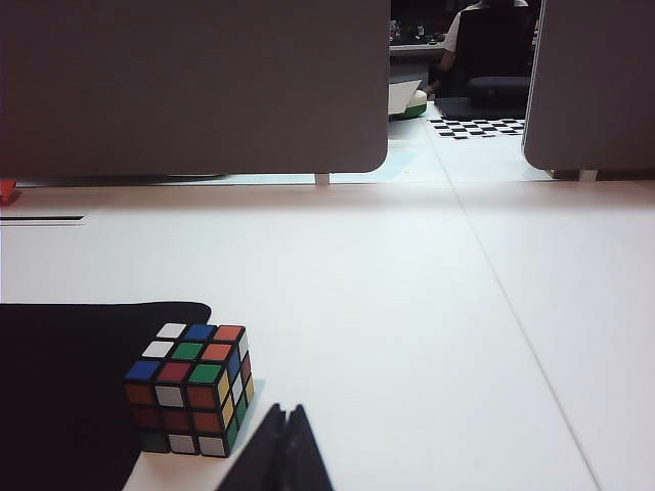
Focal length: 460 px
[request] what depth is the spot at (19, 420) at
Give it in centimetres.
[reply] 31.3 centimetres
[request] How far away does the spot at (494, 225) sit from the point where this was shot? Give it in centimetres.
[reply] 58.1 centimetres
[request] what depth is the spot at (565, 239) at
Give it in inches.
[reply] 21.2 inches
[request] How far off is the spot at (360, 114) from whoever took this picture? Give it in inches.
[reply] 26.5 inches
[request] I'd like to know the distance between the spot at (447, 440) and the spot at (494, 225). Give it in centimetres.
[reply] 34.7 centimetres
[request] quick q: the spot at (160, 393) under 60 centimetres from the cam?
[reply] Yes
